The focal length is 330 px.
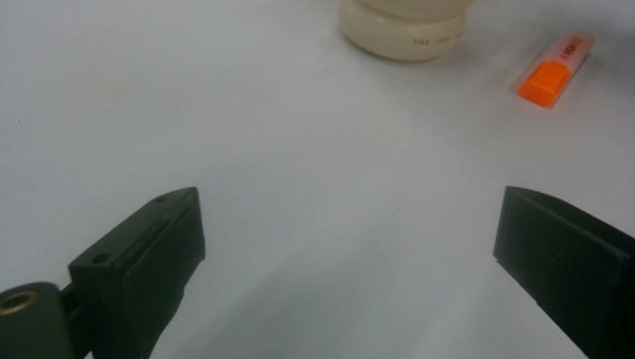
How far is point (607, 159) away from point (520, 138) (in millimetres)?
53

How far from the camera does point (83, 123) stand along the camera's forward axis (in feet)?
0.606

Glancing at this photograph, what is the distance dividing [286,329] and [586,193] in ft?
0.589

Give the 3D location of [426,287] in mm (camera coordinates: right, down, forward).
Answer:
(47, 47, 140)

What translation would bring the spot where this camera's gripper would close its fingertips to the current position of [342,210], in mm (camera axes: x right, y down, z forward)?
(3, 8, 49)

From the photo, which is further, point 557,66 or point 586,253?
point 557,66

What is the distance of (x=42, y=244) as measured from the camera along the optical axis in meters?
0.138

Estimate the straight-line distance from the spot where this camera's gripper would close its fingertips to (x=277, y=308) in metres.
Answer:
0.054

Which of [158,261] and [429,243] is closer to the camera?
[158,261]

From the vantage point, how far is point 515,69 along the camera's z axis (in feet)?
0.853

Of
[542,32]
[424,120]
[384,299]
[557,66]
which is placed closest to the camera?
[384,299]

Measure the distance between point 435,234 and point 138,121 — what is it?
0.576 feet

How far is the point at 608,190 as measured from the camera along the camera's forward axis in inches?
7.25

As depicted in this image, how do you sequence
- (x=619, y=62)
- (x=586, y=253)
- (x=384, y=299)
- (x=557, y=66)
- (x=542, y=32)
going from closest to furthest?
(x=586, y=253), (x=384, y=299), (x=557, y=66), (x=619, y=62), (x=542, y=32)

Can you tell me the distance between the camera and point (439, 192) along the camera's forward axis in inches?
6.86

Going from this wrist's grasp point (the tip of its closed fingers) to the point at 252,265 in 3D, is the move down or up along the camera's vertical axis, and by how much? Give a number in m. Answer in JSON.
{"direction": "down", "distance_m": 0.030}

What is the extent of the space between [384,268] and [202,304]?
3.04 inches

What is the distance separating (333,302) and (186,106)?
14.6cm

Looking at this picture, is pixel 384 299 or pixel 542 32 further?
pixel 542 32

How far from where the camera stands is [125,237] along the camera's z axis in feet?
0.208

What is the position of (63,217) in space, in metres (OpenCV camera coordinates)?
(-0.116, 0.017, 0.147)

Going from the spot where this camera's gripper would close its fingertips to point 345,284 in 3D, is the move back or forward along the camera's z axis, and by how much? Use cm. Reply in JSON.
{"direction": "forward", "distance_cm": 2.5}

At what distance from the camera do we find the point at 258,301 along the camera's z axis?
131 millimetres

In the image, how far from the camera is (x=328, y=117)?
0.205m

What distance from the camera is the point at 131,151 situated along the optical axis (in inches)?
6.87

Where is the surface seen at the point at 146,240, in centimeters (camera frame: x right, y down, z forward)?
(-3.4, 1.2, 6.4)

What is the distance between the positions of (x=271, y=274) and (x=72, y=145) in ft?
0.433
